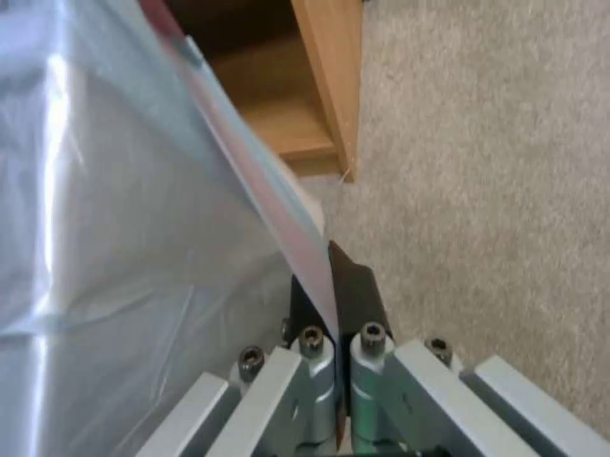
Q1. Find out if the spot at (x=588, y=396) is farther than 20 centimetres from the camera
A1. yes

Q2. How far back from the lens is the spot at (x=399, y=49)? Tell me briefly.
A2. Maybe 55.7 centimetres.

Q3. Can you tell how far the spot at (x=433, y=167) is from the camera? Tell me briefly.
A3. 46.0 centimetres or so.

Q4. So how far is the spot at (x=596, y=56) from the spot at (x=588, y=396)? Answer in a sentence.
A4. They're about 36.1 centimetres apart.

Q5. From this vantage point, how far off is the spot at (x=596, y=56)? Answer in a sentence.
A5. That's 43.9 centimetres.

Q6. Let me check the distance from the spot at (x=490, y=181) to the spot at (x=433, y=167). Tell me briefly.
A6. Approximately 7.6 centimetres.

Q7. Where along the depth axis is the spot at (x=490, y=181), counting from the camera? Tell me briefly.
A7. Roughly 42.6 centimetres.

